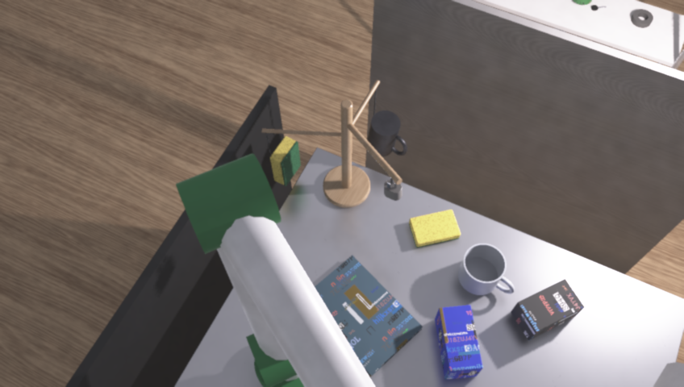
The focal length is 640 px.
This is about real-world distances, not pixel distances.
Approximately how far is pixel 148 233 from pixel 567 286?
1.51m

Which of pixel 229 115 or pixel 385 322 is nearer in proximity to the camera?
pixel 385 322

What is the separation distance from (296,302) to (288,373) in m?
0.40

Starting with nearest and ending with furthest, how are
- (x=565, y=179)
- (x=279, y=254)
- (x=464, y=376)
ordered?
(x=279, y=254) < (x=464, y=376) < (x=565, y=179)

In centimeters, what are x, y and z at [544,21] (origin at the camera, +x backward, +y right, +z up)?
(-207.9, 65.4, 55.7)

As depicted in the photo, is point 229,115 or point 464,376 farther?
point 229,115

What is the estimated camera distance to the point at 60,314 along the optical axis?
2171 mm

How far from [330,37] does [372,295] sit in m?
1.61

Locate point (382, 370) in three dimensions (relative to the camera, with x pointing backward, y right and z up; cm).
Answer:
(-134.4, 8.5, -37.0)

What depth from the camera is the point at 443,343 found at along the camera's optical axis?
51.76 inches

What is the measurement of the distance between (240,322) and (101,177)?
1281 millimetres

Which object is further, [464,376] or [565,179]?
[565,179]

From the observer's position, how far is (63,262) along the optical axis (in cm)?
226.0

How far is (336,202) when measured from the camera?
1.51 meters

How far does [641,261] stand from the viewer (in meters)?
2.25

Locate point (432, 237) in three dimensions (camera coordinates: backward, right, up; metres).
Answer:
(-1.459, 0.206, -0.100)

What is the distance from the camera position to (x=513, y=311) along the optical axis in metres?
1.39

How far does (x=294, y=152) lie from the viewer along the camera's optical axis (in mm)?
1449

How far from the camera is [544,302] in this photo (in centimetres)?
134.2

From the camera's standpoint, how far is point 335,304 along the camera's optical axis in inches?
54.81

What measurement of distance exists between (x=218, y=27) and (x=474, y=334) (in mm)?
1953

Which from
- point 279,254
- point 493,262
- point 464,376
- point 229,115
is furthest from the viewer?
point 229,115

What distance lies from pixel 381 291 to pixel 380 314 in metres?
0.05
